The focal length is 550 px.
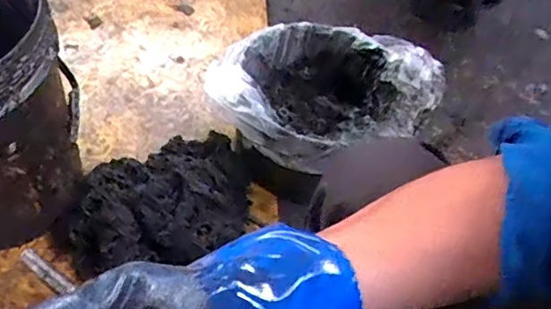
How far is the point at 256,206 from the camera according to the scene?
1007 millimetres

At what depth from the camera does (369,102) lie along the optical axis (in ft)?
3.461

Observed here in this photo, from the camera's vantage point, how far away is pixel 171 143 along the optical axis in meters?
0.999

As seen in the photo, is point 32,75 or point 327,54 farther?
point 327,54

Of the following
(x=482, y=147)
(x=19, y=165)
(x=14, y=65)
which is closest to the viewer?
(x=14, y=65)

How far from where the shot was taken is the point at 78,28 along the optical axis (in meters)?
1.239

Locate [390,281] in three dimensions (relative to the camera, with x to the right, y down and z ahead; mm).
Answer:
(76, 84, 364)

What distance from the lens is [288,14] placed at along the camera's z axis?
1.385m

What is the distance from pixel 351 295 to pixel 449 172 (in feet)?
0.367

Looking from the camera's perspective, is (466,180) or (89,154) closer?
(466,180)

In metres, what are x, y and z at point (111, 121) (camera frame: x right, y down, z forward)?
(-0.324, -0.065, 1.100)

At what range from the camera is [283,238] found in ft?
1.231

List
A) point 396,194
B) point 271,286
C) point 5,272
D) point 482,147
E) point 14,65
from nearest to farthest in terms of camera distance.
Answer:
point 271,286 < point 396,194 < point 14,65 < point 5,272 < point 482,147

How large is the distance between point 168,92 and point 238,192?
12.81 inches

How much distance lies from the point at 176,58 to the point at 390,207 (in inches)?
36.82

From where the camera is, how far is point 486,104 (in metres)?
1.240

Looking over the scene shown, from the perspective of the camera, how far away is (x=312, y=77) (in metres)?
1.110

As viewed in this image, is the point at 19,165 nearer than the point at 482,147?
Yes

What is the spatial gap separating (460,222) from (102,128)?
0.865m

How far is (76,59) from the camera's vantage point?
119.9 cm

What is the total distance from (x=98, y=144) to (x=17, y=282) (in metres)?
0.296

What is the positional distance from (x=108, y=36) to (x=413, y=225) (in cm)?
104.0

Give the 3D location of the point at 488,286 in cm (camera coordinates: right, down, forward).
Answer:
(14.5, 9.0, 37.5)
